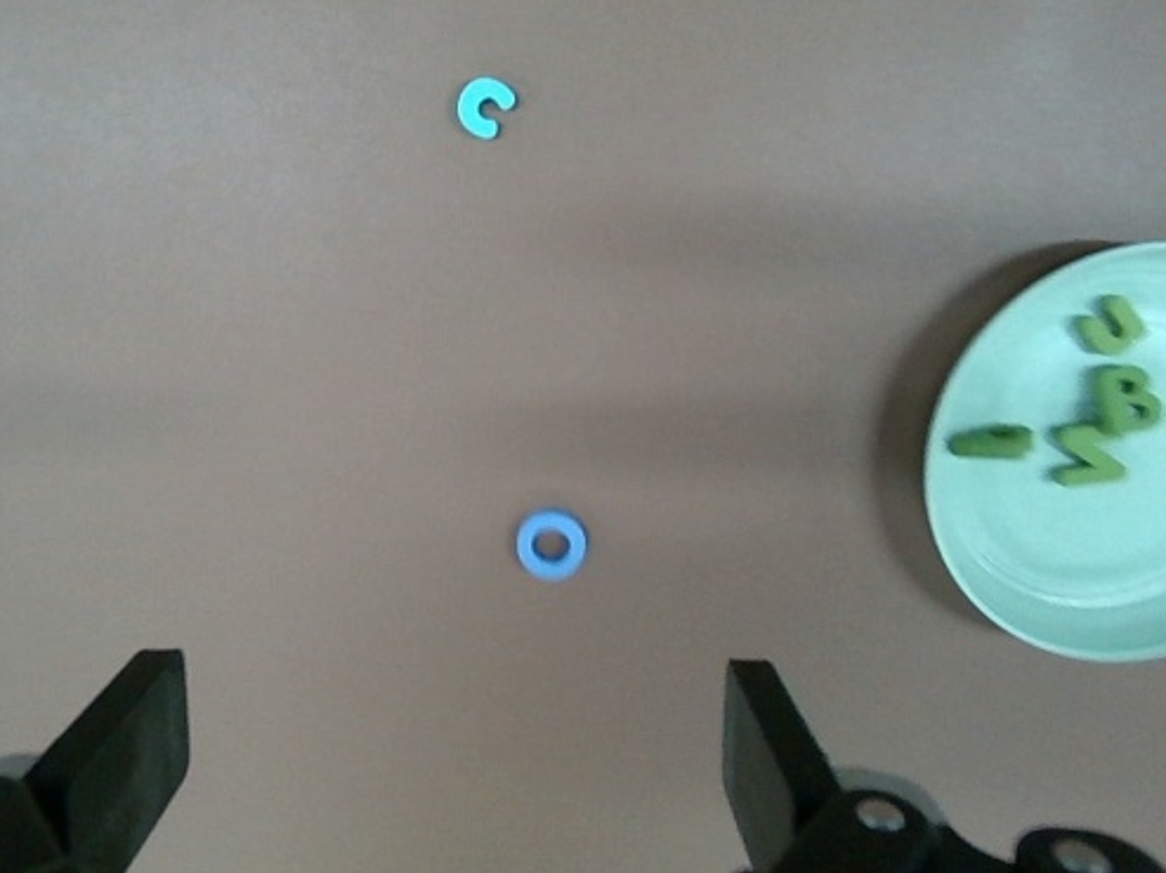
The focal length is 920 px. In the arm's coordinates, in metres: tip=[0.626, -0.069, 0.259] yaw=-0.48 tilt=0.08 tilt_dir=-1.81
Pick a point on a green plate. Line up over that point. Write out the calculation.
Green plate: at (1134, 569)
Where the gripper would land: (482, 397)
Error right in the picture ≈ 0.317 m
Error up in the picture ≈ -0.093 m
Picture right, in the arm's axes = (cos(yaw), sin(yaw)) = (cos(-0.48), sin(-0.48)) = (0.887, -0.462)
Picture up, in the arm's axes = (-sin(yaw), cos(yaw)) = (0.462, 0.887)
Move = error right × picture right + error up × picture up = 0.317 × (0.887, -0.462) + (-0.093) × (0.462, 0.887) = (0.238, -0.229) m
Goal = tip + move = (0.626, -0.069) + (0.238, -0.229) = (0.864, -0.298) m
Distance to move = √(0.238² + (-0.229)²) = 0.330 m
Already lined up (within 0.02 m)? 0.330 ≥ 0.02, so no
